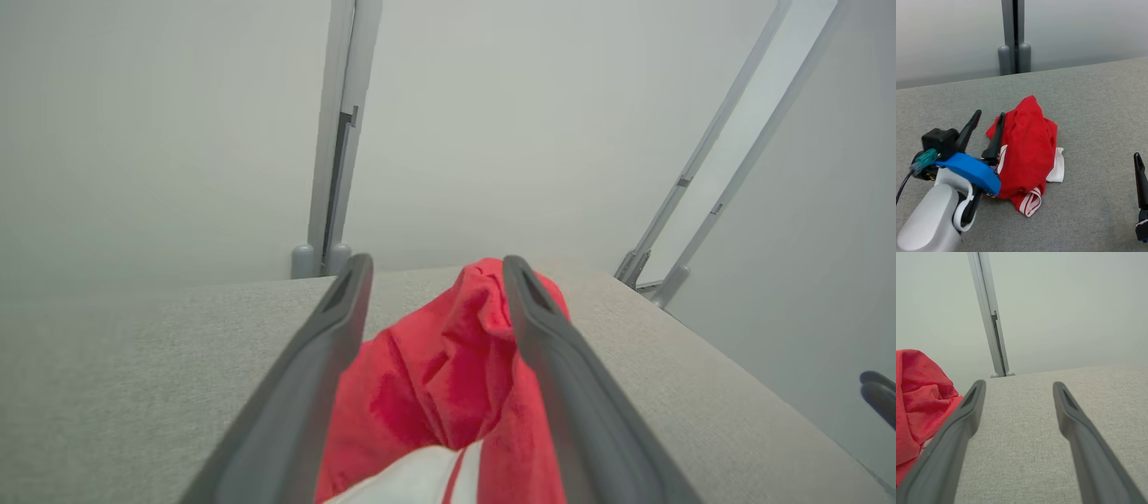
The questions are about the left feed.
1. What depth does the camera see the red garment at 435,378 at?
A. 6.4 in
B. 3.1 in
A.
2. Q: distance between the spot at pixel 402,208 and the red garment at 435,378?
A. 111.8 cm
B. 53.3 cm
B.
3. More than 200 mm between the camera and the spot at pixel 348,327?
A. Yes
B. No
B.
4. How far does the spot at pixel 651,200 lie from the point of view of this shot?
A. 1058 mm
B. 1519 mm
A.
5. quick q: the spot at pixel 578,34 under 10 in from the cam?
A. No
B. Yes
A.
